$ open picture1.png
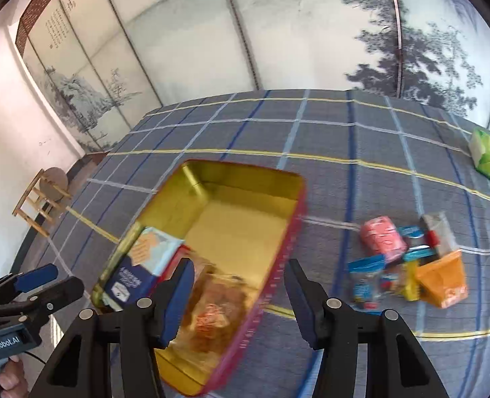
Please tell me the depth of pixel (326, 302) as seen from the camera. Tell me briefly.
Its depth is about 7.3cm.

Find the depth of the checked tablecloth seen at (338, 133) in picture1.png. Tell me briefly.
32.1cm or so.

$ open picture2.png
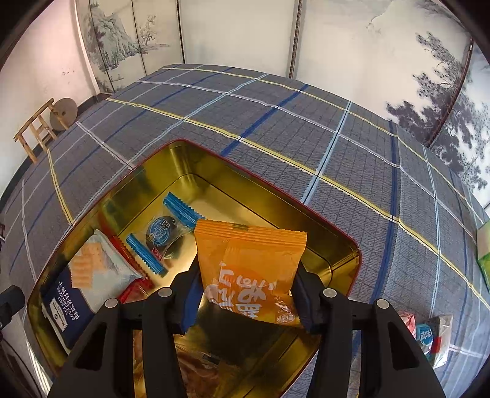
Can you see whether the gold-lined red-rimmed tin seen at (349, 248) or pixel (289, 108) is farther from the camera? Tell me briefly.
Pixel (289, 108) is more distant.

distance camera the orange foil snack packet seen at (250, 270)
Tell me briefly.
About 8.8cm.

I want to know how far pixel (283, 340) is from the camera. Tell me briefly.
I'd say 11.3cm.

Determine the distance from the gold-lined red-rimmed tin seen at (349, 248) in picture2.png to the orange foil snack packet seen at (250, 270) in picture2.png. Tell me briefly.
They're about 6.8cm apart.

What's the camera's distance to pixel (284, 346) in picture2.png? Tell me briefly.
Around 11.0cm.

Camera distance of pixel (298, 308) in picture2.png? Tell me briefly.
Close to 7.9cm.

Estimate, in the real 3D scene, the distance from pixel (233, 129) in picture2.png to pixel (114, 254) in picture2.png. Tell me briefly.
approx 20.4cm

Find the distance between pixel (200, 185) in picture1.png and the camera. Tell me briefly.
Close to 31.2cm.

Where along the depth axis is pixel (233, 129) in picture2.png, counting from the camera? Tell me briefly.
The depth is 23.7cm.

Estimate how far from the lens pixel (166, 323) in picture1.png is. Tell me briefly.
6.5cm or so.

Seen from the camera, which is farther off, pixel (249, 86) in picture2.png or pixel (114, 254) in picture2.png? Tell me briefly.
I think pixel (249, 86) in picture2.png.

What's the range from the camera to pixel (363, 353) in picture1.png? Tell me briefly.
About 12.3cm.

